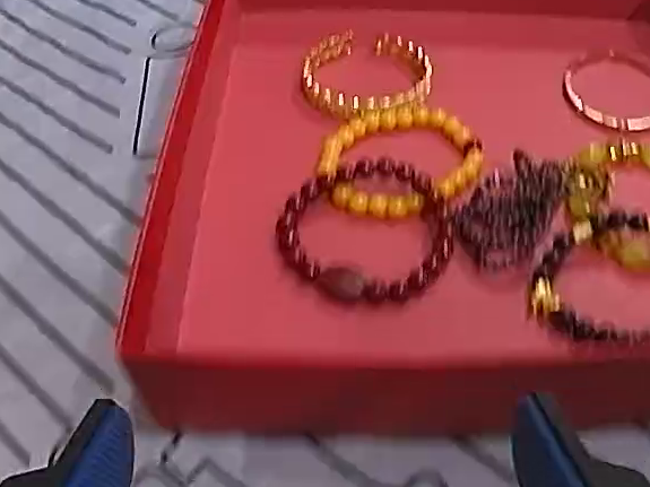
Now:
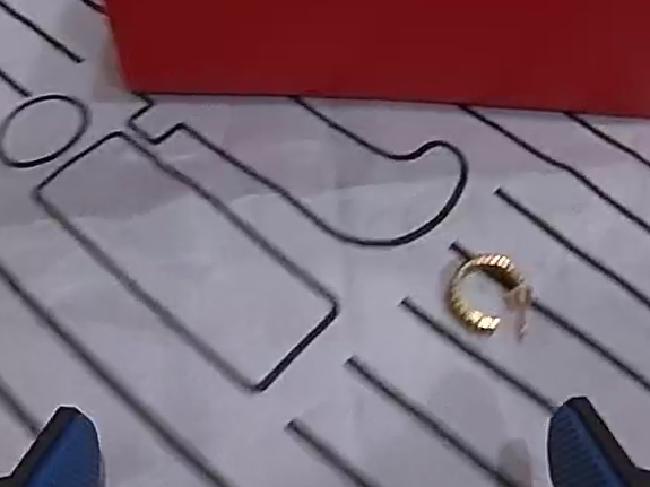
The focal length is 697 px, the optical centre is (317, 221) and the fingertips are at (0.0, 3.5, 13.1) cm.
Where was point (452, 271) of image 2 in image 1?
out of view
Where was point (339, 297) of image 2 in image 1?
out of view
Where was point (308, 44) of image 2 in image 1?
[312, 404]
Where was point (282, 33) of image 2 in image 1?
[287, 408]
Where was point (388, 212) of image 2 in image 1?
out of view
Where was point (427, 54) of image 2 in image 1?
[413, 415]
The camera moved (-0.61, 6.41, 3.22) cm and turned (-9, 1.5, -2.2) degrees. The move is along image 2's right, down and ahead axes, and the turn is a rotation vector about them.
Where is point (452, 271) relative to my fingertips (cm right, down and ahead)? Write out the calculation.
In image 1: out of view, so can't triangulate
Estimated depth ~ 15.3 cm
Right of the camera = (x - centre x) * depth / focal length = (452 - 317) * 15.3 / 697 = 3.0 cm
Down from the camera = (y - centre y) * depth / focal length = (271 - 221) * 15.3 / 697 = 1.1 cm
From the fingertips = (right, down, depth) - fingertips = (3.0, 1.1, 15.3) - (0.0, 3.5, 13.1) = (3.0, -2.4, 2.2) cm
Between the fingers? no
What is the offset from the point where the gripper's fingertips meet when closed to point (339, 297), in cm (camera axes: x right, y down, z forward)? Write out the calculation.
In image 1: out of view, so can't triangulate
Estimated depth ~ 15.0 cm
Right of the camera = (x - centre x) * depth / focal length = (339 - 317) * 15.0 / 697 = 0.5 cm
Down from the camera = (y - centre y) * depth / focal length = (297 - 221) * 15.0 / 697 = 1.6 cm
From the fingertips = (right, down, depth) - fingertips = (0.5, 1.6, 15.0) - (0.0, 3.5, 13.1) = (0.5, -1.9, 1.9) cm
Between the fingers? no
